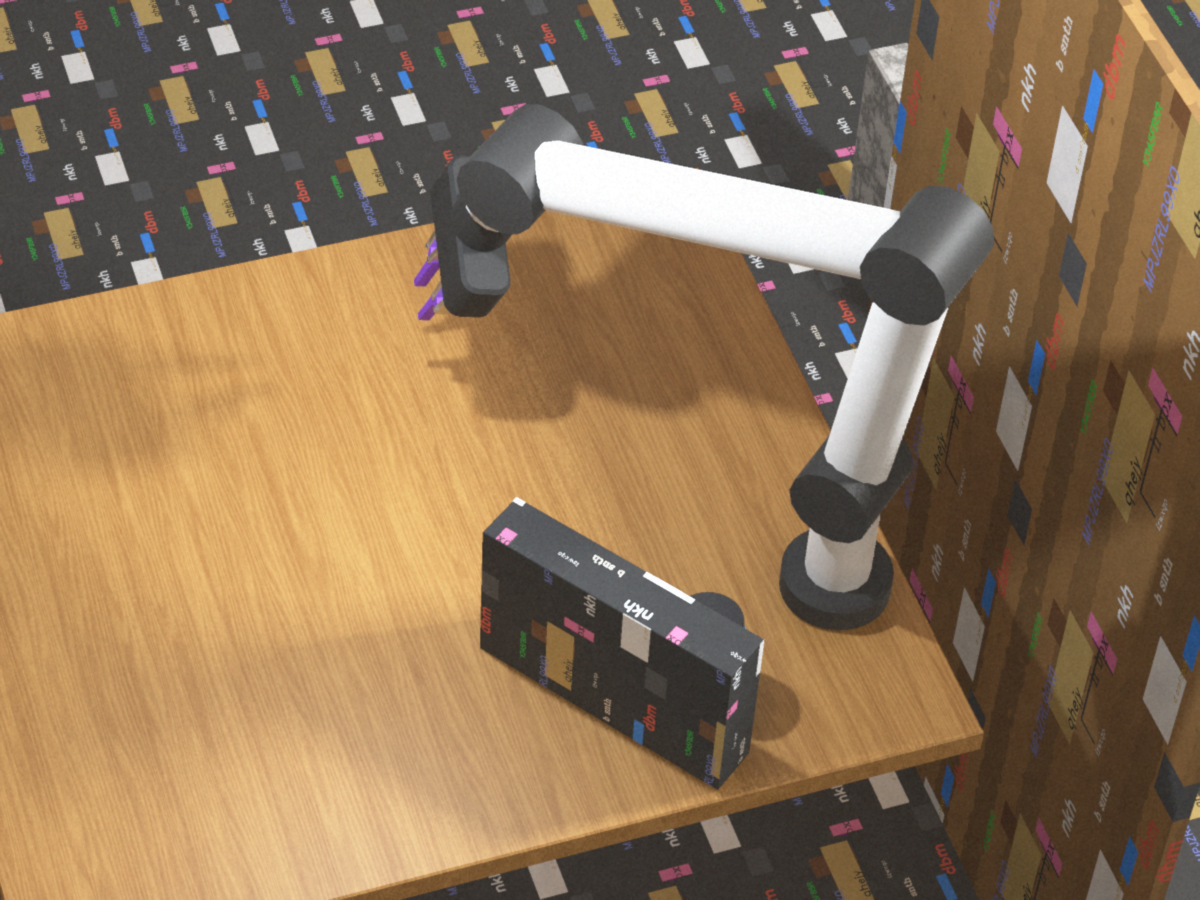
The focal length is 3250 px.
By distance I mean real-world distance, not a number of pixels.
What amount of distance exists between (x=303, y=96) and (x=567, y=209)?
1.972 meters

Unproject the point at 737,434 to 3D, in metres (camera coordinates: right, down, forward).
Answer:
(0.142, -0.016, 3.366)

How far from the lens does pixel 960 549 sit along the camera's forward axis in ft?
12.467

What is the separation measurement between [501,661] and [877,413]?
0.461 meters

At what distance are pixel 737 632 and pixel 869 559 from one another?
9.97 inches

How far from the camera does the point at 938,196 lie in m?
2.841

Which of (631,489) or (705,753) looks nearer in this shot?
(705,753)

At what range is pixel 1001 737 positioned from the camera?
3807 millimetres

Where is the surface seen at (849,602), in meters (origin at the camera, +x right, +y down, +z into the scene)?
(0.244, 0.149, 3.182)

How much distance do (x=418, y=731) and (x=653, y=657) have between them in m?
0.259

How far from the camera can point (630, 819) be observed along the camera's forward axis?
9.993 feet

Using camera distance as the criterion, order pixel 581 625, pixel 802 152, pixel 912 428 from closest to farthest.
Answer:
1. pixel 581 625
2. pixel 912 428
3. pixel 802 152

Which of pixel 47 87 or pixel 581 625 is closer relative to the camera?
pixel 581 625

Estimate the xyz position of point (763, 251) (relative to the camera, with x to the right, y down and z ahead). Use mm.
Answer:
(146, -177, 2905)

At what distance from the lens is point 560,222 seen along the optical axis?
355.7cm

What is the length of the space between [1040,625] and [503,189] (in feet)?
3.092

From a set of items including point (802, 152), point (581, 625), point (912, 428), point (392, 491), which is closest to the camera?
point (581, 625)

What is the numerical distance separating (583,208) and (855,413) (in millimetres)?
313

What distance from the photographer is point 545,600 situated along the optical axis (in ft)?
9.985

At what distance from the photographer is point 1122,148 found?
3.119m

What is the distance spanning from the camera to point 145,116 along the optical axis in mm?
4859

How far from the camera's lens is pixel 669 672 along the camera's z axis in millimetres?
2993

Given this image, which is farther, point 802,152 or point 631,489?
point 802,152
